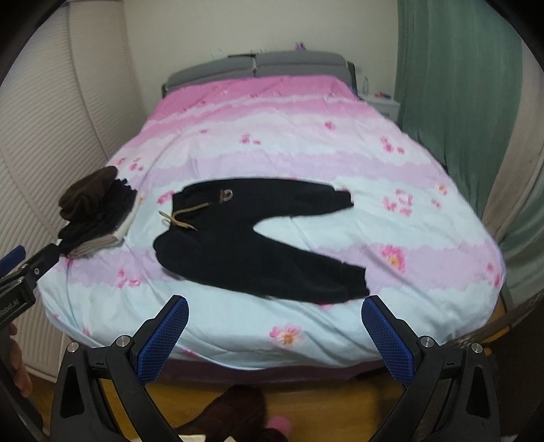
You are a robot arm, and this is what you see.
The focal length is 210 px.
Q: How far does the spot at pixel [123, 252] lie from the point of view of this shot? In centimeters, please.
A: 53.5
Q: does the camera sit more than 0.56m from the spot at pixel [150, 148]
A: yep
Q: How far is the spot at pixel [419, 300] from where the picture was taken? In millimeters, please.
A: 371
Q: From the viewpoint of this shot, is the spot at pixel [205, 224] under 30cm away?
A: nope
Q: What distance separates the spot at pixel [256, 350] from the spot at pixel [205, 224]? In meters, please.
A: 0.342
